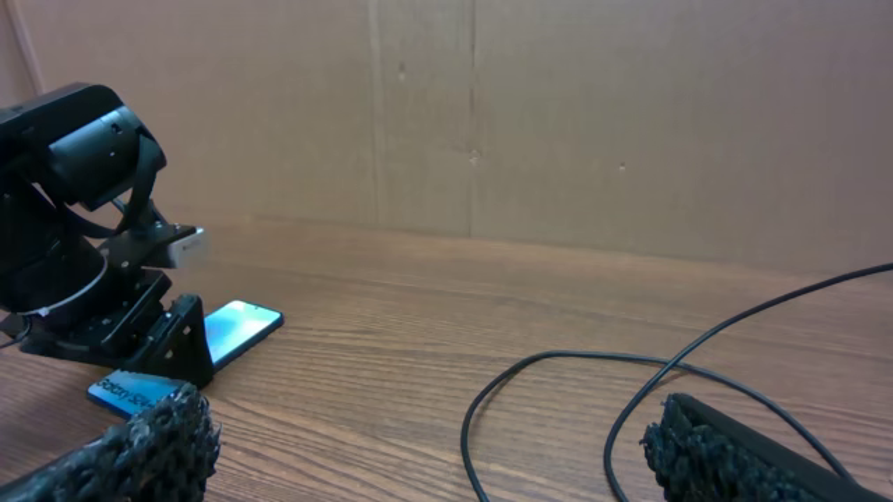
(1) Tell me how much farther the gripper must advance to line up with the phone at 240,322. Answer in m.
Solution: Something like 0.306 metres.
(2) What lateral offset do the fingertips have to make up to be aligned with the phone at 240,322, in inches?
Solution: About 8.0 inches to the left, I think.
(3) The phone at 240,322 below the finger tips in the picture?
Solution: No.
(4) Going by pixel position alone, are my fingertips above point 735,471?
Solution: Yes.
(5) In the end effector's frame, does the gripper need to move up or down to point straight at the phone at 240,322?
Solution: Move down.
